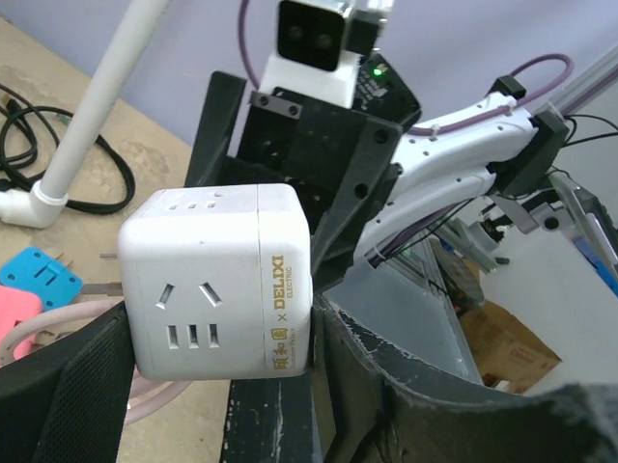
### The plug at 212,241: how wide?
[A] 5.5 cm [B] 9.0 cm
[A] 5.5 cm

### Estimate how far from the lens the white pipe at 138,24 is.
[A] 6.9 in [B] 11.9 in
[B] 11.9 in

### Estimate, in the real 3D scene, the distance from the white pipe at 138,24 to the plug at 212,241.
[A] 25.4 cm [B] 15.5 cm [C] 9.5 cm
[A] 25.4 cm

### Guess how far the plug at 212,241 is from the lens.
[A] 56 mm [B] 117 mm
[B] 117 mm

